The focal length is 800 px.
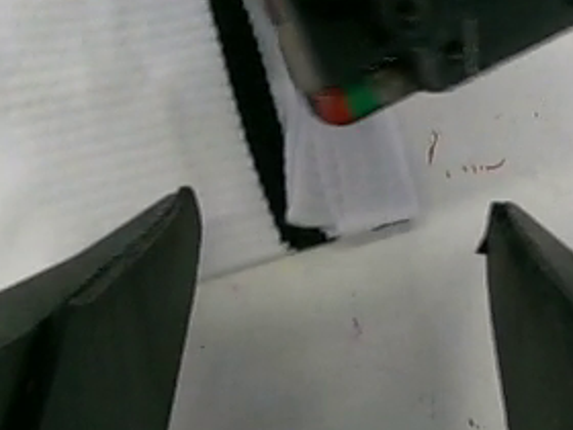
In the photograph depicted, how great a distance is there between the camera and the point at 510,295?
0.402ft

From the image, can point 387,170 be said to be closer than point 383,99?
No

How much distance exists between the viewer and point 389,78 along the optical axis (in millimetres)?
98

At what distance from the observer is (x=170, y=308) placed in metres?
0.133

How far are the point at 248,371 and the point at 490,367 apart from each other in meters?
0.063

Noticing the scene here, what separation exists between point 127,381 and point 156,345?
0.043 ft

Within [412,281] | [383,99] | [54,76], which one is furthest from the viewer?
[412,281]

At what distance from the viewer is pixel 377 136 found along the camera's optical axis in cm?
20.0

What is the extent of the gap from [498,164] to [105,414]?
0.139 metres

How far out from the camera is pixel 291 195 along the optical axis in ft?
0.631

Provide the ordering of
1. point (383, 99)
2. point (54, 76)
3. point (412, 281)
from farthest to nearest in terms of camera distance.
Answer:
point (412, 281) > point (54, 76) > point (383, 99)

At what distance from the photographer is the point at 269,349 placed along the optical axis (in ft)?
0.615

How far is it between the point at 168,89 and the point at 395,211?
0.205 ft

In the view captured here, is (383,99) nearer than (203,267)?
Yes

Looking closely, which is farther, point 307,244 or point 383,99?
point 307,244

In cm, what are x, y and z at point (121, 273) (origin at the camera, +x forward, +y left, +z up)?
(10.9, 2.1, -0.7)

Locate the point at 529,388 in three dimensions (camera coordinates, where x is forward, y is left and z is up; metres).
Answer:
(0.108, -0.033, -0.023)

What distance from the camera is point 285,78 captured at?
19.5cm

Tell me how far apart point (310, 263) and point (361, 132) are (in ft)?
0.114

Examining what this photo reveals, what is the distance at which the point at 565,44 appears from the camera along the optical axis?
226mm

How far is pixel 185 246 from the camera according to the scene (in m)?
0.141

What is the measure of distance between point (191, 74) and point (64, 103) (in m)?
0.029

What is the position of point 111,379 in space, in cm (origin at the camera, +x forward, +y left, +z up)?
(10.7, 2.2, -2.0)
